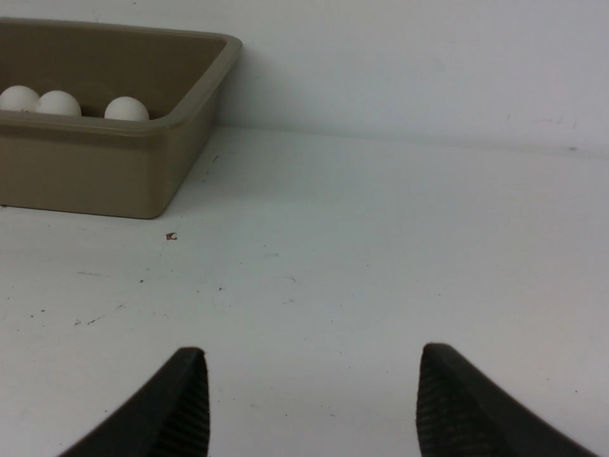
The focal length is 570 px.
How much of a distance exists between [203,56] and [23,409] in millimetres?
357

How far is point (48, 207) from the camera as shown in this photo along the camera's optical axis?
1.455 ft

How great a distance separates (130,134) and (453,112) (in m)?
0.329

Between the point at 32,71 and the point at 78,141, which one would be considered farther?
the point at 32,71

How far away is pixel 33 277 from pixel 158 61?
0.845ft

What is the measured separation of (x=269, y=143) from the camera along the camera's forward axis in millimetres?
568

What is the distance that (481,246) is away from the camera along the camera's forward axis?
16.95 inches

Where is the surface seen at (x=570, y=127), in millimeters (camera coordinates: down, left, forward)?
(-96, -254, 559)

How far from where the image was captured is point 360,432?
0.290 m

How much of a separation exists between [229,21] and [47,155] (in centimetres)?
23.2

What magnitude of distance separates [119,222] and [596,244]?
1.188ft

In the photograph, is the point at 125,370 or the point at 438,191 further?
the point at 438,191

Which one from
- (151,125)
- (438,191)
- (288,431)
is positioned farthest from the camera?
(438,191)

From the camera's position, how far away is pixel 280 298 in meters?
0.374

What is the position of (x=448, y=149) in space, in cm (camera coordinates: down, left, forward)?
(-7.7, -14.1, 56.7)

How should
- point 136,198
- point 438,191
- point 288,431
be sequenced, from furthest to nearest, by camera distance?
point 438,191 > point 136,198 > point 288,431

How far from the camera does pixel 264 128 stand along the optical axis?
23.59 inches

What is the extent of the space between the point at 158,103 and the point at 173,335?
0.300 meters

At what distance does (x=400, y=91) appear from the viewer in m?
0.560

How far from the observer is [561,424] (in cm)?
30.0

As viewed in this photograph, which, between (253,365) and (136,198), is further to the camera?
(136,198)

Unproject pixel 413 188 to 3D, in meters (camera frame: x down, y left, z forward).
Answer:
(-0.034, -0.095, 0.500)

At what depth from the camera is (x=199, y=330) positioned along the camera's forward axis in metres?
0.346
